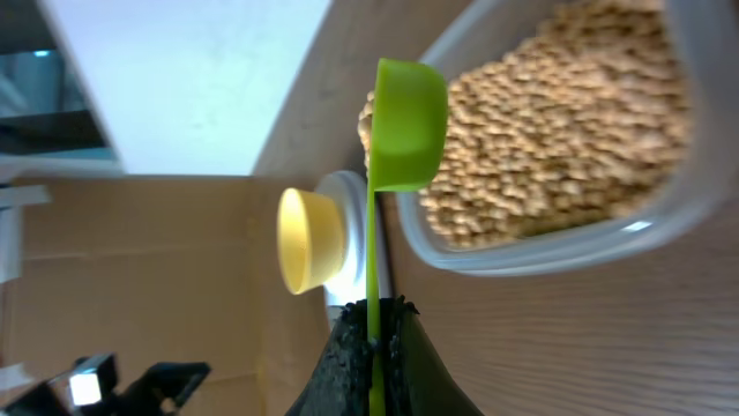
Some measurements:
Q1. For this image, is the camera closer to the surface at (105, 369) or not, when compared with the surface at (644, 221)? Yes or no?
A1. No.

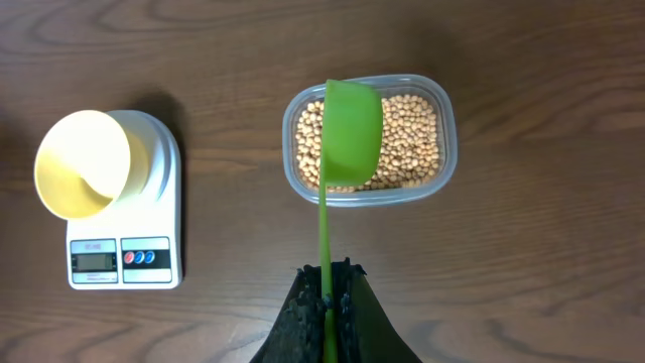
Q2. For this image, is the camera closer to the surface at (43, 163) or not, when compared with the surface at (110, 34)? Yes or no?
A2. Yes.

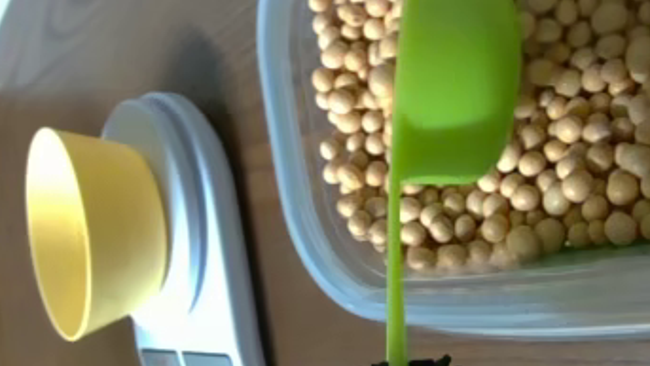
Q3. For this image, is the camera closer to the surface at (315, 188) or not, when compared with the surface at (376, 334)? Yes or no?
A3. Yes.

